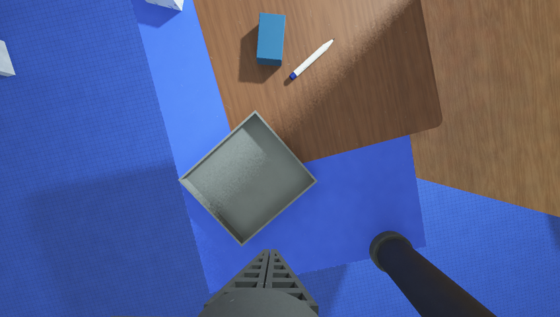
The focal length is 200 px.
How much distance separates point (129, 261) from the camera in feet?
4.30

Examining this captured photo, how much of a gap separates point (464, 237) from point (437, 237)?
0.598 feet

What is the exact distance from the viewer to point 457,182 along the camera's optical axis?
2.424ft

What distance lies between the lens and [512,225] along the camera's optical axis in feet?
4.38

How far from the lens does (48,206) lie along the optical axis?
1267 millimetres

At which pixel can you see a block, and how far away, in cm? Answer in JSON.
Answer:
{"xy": [270, 39], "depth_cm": 37.9}

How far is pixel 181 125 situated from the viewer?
0.42 meters

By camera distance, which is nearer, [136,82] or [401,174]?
[401,174]

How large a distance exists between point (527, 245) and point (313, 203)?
6.201 feet

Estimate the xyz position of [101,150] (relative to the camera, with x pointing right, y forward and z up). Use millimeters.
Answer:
(-1099, 1241, 47)

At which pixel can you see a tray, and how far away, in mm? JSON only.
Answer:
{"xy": [247, 179], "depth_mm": 433}

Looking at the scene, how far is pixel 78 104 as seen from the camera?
1213 millimetres

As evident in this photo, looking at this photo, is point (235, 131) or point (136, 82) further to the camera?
point (136, 82)

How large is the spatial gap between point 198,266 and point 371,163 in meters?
1.34

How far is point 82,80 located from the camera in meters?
1.20

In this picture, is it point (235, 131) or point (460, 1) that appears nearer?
point (235, 131)

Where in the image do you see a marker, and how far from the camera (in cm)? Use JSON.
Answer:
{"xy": [310, 60], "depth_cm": 40.4}

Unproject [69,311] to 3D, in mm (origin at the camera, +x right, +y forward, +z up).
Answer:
(-1392, 1336, -1012)

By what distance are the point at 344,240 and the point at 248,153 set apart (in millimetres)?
288

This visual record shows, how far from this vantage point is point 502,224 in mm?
1334
